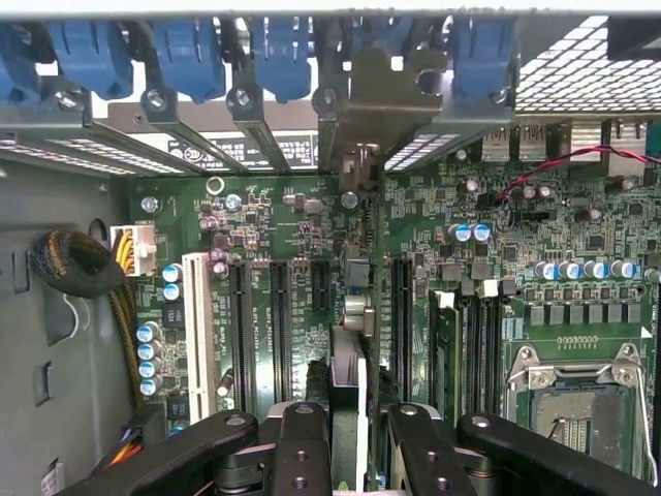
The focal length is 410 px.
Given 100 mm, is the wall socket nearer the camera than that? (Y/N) Can't see any wall socket
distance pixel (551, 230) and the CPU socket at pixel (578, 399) 92 mm
